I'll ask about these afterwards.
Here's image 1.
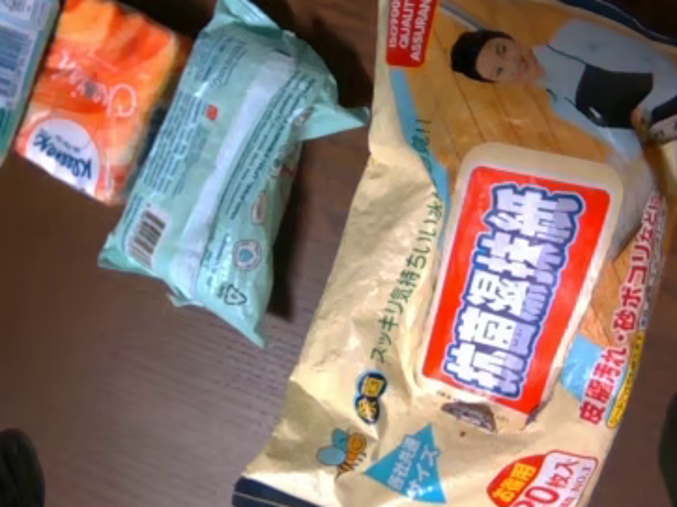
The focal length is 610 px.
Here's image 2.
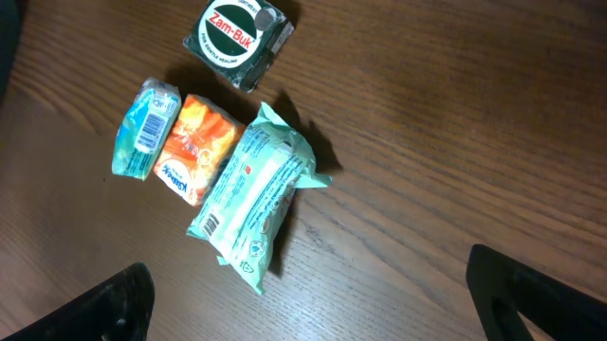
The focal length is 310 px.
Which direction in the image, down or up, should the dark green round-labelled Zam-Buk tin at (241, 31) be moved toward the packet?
Down
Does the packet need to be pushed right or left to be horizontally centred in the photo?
Right
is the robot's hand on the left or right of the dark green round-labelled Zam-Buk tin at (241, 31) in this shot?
Right
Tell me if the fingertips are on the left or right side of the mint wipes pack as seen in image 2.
Right
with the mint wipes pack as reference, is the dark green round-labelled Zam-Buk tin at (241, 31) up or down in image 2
Up
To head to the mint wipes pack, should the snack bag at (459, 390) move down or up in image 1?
Up
